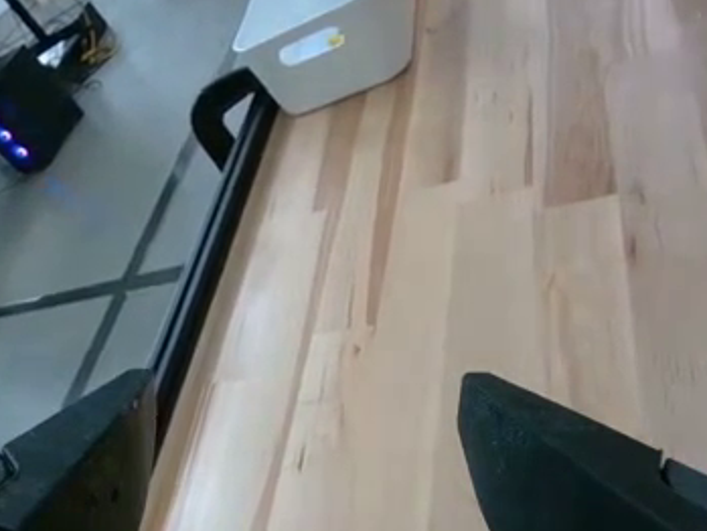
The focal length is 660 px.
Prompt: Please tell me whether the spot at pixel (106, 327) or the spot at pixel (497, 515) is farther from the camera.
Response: the spot at pixel (106, 327)

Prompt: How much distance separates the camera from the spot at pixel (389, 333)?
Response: ~38.9 centimetres

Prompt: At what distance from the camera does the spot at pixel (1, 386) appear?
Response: ~215.5 centimetres

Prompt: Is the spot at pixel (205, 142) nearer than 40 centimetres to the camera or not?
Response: no

